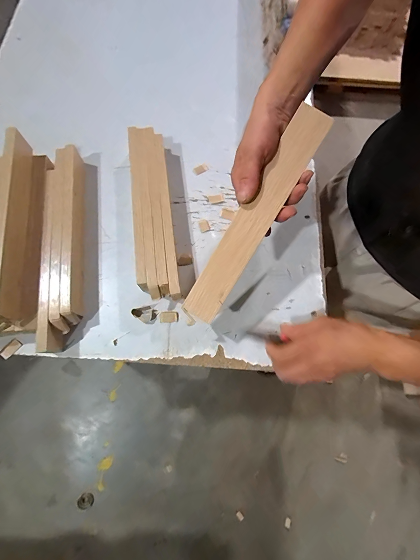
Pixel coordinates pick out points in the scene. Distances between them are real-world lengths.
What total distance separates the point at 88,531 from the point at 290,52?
152.5 cm

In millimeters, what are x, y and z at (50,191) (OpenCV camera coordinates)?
(-267, -148, 440)

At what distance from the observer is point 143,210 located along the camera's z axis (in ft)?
1.395

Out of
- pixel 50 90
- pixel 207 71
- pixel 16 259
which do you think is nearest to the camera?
pixel 16 259

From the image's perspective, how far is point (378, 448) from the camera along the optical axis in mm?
1133

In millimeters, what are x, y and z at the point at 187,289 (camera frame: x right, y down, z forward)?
(-38, 17, 450)

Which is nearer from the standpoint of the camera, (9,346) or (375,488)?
(9,346)

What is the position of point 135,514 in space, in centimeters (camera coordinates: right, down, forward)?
(-28.9, 91.3, 102.0)

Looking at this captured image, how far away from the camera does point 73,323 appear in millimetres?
397

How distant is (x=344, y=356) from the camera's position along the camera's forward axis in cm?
32.2

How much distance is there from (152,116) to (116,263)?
0.708 metres

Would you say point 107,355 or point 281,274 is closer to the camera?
point 107,355

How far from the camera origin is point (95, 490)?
1.071 m

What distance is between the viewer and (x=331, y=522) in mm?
1066

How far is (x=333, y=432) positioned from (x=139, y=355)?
1.138 m

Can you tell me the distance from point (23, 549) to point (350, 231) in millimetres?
1512

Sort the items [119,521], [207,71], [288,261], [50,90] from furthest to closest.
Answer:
[119,521] > [207,71] > [50,90] > [288,261]

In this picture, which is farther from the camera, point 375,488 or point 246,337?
point 375,488

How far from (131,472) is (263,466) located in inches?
21.79

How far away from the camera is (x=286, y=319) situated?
436 millimetres

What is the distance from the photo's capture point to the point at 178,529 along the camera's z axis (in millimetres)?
1002

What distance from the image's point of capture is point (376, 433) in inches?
45.33

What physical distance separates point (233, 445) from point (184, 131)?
128.2 centimetres
